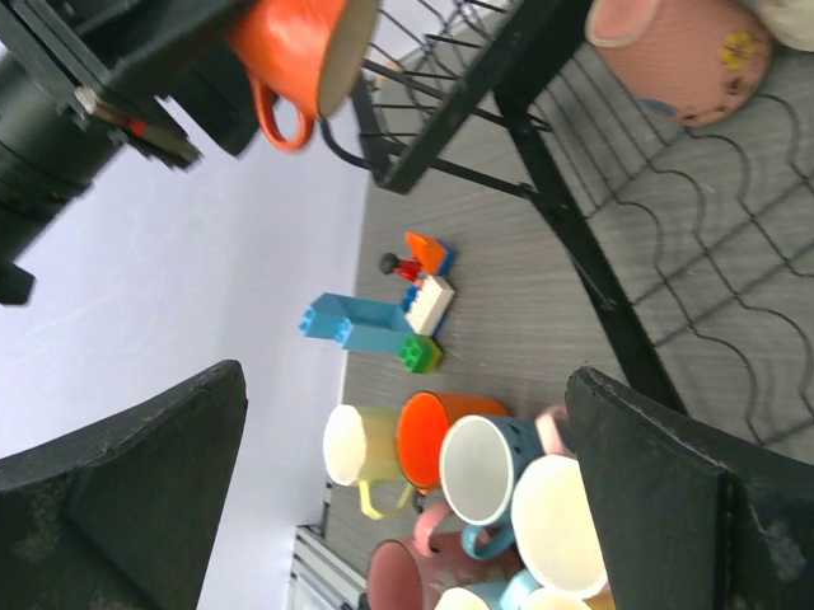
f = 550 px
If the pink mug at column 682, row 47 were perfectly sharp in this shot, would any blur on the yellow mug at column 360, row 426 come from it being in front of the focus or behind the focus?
behind the focus
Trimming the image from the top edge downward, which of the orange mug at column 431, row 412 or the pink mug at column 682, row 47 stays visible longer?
the orange mug
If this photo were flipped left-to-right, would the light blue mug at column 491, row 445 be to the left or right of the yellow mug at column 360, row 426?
left
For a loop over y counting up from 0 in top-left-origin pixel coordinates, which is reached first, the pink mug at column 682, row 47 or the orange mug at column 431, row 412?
the pink mug
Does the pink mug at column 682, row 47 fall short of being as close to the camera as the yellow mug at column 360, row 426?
no
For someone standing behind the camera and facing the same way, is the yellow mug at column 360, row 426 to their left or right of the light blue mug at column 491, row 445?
left
